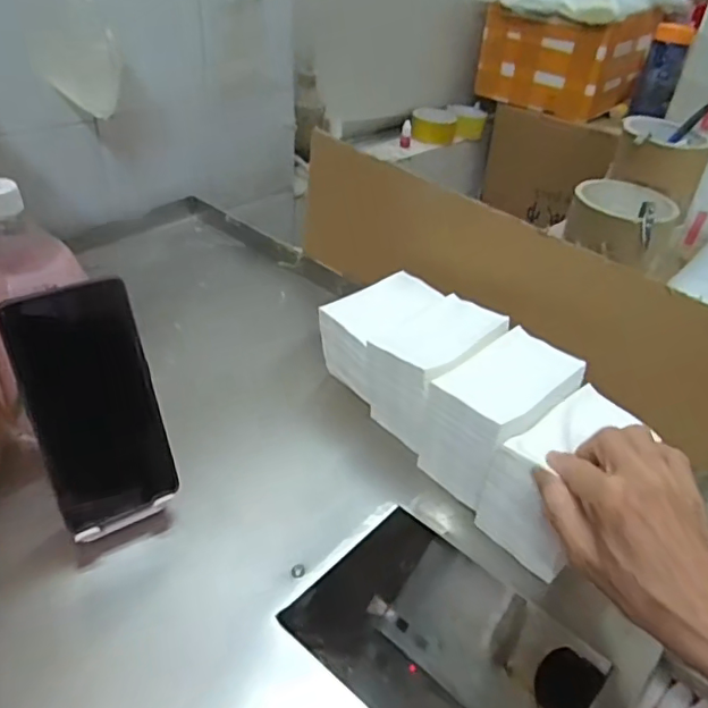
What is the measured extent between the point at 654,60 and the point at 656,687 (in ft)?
3.705

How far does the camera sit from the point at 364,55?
162.0 centimetres

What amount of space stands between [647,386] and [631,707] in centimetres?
22.9

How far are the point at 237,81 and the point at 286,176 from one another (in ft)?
0.497

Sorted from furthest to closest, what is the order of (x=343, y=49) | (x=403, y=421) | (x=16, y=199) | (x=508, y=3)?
(x=343, y=49) → (x=508, y=3) → (x=403, y=421) → (x=16, y=199)

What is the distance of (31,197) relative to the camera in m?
0.676

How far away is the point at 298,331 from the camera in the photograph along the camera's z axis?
25.77 inches

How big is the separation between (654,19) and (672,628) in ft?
4.184

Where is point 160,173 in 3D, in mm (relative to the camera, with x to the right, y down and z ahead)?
(-239, -224, 780)

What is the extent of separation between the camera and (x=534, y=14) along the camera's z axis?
1.102 meters

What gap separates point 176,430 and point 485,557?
0.270m

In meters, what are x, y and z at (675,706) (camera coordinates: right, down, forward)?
(0.209, 0.228, 0.413)

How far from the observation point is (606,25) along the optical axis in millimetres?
1052

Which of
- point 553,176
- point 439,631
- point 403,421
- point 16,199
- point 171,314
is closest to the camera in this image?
point 16,199

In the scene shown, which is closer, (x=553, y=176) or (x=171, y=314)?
(x=171, y=314)

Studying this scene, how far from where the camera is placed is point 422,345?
0.506m

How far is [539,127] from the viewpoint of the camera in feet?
4.013

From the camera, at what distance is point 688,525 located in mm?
337

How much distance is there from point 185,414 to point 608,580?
1.193ft

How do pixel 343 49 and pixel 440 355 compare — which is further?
pixel 343 49

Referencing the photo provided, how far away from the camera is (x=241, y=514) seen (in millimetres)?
486

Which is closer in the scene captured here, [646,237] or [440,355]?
[440,355]

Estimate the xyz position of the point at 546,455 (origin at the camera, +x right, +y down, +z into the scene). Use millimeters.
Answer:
(131, 69, 429)
